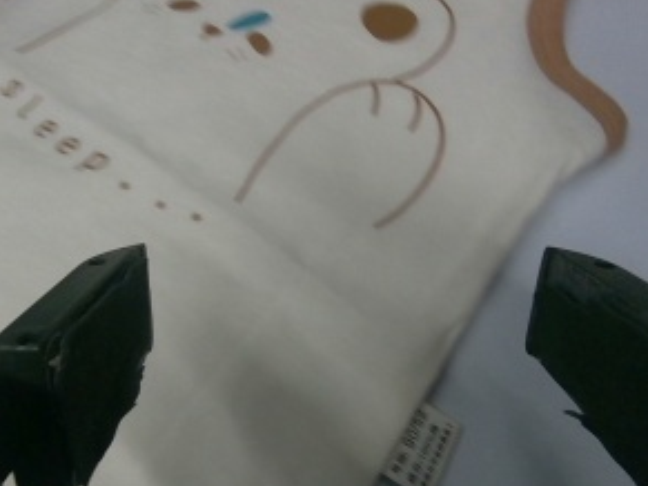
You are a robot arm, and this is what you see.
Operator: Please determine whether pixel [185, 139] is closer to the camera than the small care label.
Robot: no
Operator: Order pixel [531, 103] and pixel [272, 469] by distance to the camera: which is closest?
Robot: pixel [272, 469]
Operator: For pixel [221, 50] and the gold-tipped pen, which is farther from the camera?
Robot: not in this picture
